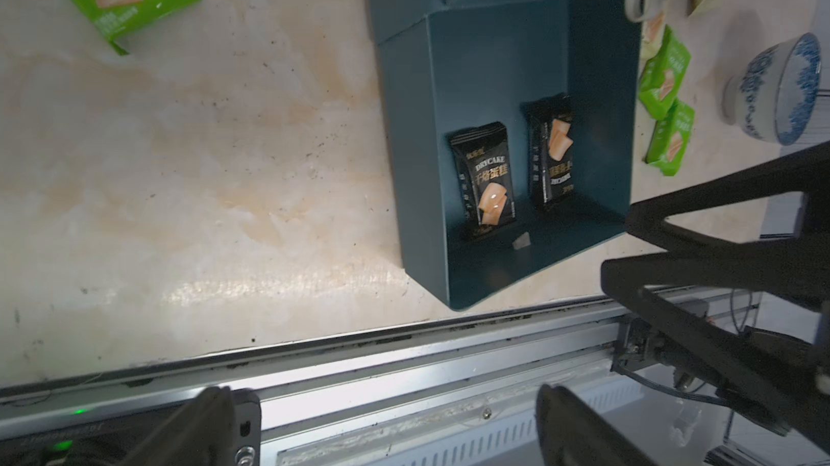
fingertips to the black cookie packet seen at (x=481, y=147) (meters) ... 0.203
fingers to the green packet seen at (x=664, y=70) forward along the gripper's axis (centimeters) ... 29.7
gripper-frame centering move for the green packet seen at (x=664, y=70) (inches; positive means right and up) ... 11.5, 1.6
